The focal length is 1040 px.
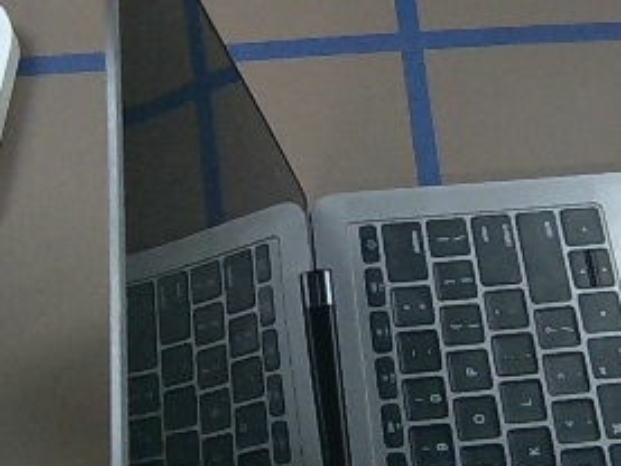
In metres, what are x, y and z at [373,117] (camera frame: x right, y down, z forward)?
(0.028, -0.051, 0.460)

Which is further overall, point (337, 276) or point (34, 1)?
point (34, 1)

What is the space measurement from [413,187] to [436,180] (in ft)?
0.042

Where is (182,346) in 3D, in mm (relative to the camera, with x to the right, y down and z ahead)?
(-23, 20, 184)

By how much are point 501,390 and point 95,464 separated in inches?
6.23

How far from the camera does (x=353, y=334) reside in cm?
41.4

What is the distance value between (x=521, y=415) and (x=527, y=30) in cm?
18.4

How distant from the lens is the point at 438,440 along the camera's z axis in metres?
0.395

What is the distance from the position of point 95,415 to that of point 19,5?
0.648 feet

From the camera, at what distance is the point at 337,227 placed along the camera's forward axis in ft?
1.423

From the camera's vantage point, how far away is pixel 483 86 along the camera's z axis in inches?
18.41

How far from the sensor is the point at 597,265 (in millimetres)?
425

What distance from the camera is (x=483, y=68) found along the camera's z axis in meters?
0.471

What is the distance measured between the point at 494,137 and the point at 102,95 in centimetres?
17.3

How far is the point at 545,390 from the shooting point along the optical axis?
15.89 inches

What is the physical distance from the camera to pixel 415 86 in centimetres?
46.7

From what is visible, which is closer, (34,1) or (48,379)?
(48,379)

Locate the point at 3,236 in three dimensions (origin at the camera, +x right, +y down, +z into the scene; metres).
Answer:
(-0.127, 0.001, 0.431)

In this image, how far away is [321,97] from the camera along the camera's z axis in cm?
46.3

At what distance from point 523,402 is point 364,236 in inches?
3.65
